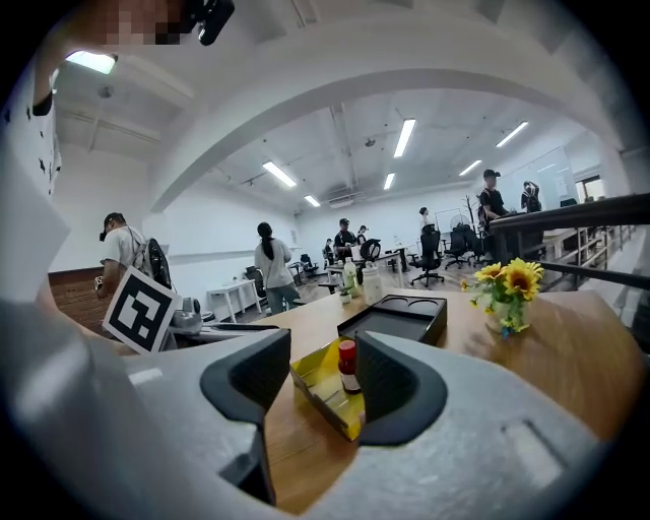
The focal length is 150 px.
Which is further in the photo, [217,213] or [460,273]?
[217,213]

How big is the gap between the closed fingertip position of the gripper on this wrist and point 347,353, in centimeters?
17.1

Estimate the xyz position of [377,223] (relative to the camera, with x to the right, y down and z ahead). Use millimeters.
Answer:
(1951, -1246, 5342)

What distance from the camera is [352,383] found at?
0.222 meters

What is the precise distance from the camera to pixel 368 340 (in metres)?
0.078

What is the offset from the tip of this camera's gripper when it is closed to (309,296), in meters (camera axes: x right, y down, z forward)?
(-0.346, 0.875, 3.556)

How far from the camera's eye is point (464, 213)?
440.4 centimetres

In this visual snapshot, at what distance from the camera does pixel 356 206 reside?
219.88 inches

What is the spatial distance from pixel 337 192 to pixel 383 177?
1.800 meters

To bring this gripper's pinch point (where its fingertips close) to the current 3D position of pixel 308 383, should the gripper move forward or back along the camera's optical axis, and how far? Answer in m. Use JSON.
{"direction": "forward", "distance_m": 0.168}

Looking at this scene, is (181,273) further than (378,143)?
No

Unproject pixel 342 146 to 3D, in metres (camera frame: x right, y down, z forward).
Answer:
(0.452, -2.643, 3.157)

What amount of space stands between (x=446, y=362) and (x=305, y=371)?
13.66 inches

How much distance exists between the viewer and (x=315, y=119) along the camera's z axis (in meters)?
2.223

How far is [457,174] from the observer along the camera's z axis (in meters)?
4.314

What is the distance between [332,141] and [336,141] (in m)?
0.092

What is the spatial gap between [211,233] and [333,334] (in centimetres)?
351.7

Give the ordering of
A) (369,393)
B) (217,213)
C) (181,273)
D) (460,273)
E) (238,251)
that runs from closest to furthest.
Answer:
(369,393) → (181,273) → (460,273) → (217,213) → (238,251)

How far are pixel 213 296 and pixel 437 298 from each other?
3400 millimetres

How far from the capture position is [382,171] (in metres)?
4.642

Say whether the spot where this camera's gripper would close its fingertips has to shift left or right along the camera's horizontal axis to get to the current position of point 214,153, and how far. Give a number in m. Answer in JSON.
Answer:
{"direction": "left", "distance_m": 1.002}

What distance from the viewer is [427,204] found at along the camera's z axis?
190.80 inches

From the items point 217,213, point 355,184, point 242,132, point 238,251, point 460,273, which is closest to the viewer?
point 242,132

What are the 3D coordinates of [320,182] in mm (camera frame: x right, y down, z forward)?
(-109, -2502, 4750)

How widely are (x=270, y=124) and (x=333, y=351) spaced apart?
1535mm

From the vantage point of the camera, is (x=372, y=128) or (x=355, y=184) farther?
(x=355, y=184)

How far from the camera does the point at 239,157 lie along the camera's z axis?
2658 millimetres
